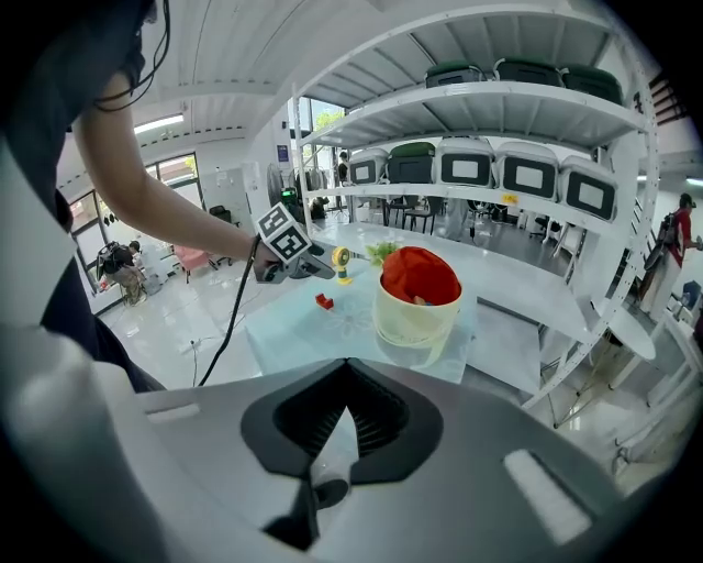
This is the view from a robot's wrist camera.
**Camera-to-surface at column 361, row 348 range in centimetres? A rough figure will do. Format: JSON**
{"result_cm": 41}

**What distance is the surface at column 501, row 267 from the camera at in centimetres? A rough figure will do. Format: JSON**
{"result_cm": 76}

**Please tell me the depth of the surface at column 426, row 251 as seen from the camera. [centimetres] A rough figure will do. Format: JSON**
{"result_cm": 37}

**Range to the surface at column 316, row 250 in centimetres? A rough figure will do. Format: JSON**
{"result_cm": 45}

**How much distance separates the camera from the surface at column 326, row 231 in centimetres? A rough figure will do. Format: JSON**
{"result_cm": 153}

